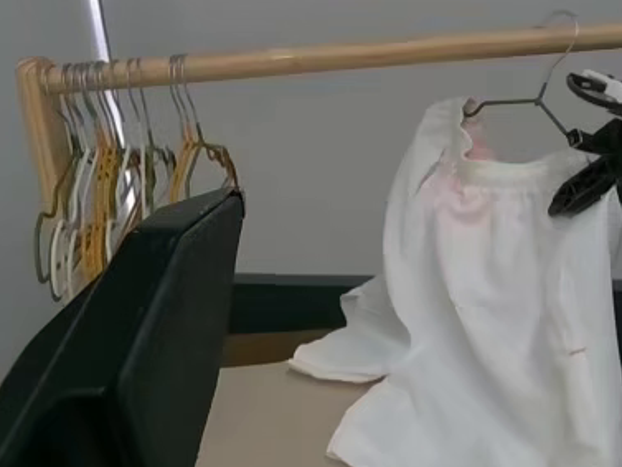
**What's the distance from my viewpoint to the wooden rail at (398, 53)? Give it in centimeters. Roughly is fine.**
It's about 64cm away.

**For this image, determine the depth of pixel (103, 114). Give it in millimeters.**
Looks like 699mm.

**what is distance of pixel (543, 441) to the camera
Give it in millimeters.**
Its depth is about 530mm.

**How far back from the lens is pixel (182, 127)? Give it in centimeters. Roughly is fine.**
Depth: 70cm.

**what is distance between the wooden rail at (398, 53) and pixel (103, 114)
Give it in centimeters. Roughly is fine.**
Roughly 32cm in a straight line.

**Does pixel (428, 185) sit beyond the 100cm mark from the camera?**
no

